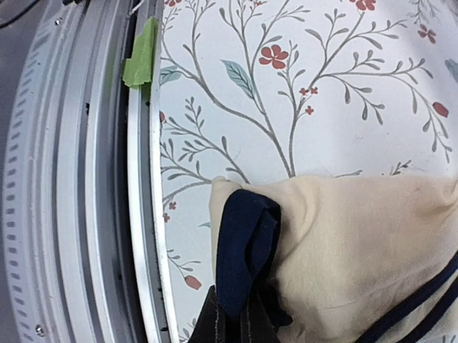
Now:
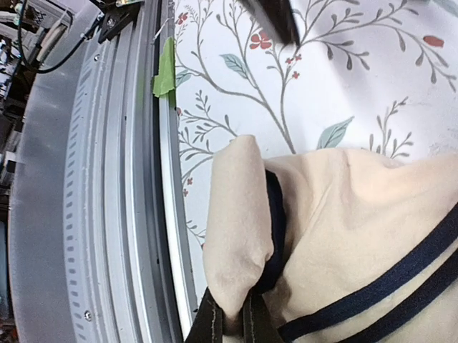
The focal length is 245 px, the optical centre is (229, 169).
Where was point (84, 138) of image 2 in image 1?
[33, 119]
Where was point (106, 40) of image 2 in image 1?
[73, 2]
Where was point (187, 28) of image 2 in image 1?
[180, 13]
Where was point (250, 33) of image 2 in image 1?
[260, 44]
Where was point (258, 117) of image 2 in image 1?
[263, 149]
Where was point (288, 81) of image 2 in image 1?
[301, 115]
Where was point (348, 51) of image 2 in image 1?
[365, 99]
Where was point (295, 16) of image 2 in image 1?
[315, 40]
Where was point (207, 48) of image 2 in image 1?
[205, 46]
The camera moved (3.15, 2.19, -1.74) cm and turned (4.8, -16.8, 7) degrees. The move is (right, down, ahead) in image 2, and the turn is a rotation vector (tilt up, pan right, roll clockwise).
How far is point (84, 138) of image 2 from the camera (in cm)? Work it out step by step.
Match in image 1: (33, 119)
Lens distortion: too large to triangulate
Depth by eye ≈ 21.3 cm
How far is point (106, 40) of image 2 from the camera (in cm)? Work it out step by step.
Match in image 1: (73, 2)
Lens distortion: too large to triangulate
Depth by eye ≈ 24.5 cm
